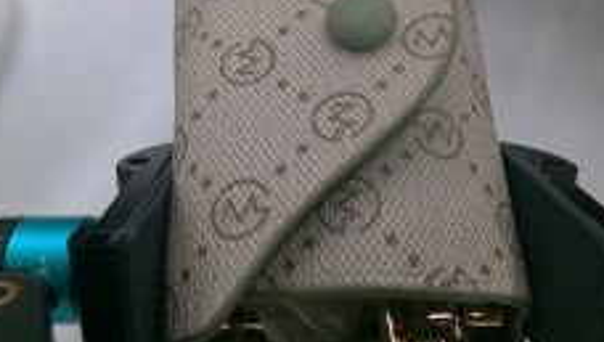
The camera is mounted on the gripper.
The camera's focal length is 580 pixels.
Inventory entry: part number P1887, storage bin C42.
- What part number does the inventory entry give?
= Part number P1887
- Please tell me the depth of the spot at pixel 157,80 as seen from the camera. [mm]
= 239
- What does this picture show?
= A close-up of a light patterned pouch with green trim and a green snap, held between the black jaws of a gripper, with shiny metal showing at its lower edge.
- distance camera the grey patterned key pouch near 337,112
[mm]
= 91
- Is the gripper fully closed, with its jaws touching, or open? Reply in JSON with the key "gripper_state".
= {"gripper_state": "open"}
